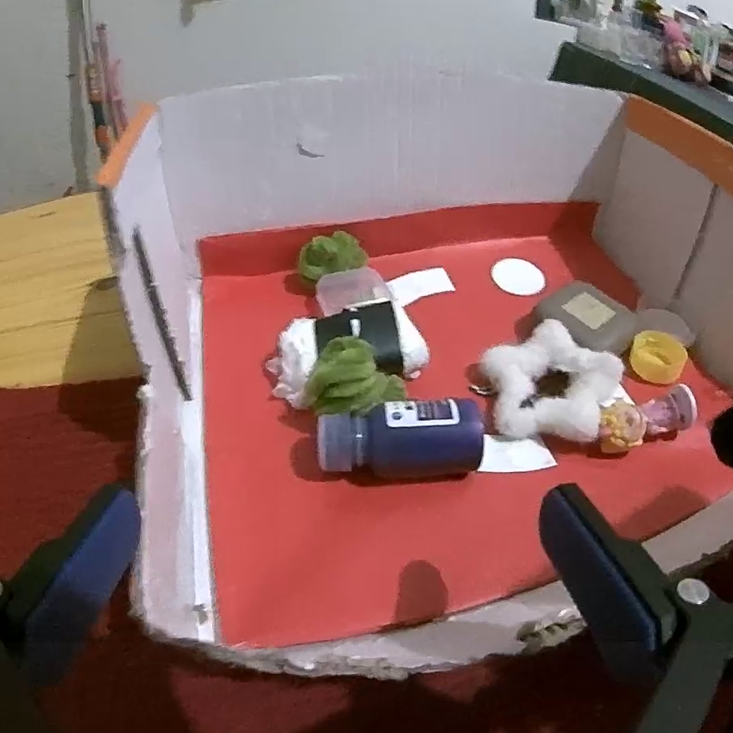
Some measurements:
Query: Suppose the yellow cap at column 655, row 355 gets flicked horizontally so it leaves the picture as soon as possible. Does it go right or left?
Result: right
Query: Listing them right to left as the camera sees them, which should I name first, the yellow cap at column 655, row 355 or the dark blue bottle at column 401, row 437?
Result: the yellow cap
